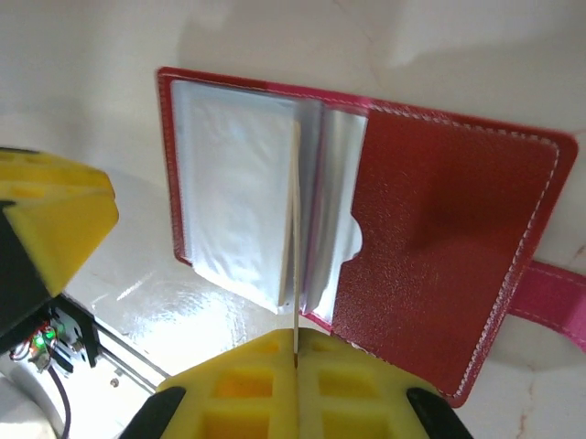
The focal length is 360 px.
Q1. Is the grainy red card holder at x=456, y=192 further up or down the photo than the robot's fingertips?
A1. In the photo, the grainy red card holder at x=456, y=192 appears further up.

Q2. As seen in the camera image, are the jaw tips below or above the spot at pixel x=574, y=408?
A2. The jaw tips appear above the spot at pixel x=574, y=408 in the camera image.

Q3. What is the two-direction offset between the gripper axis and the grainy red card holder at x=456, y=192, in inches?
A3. It's 1.9 in to the right and 1.2 in up.

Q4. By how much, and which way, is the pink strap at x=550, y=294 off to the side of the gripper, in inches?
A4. Best guess: 3.1 in to the right.

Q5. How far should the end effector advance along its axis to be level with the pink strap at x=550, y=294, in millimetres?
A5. 21 mm from the fingertips.

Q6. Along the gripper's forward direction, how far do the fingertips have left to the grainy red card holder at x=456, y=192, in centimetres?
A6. Roughly 3.5 cm.

